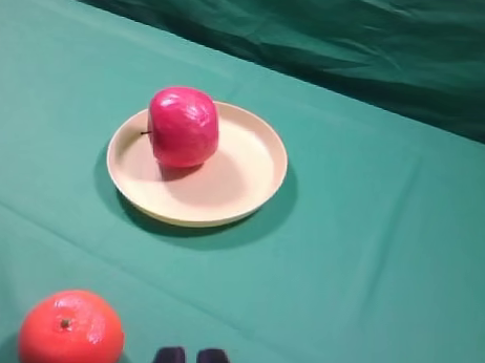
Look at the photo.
The apple width? Answer: 7 cm
Find the real distance, not the image one, between the apple at column 183, row 125 and the yellow plate at column 251, row 175. Answer: 10 cm
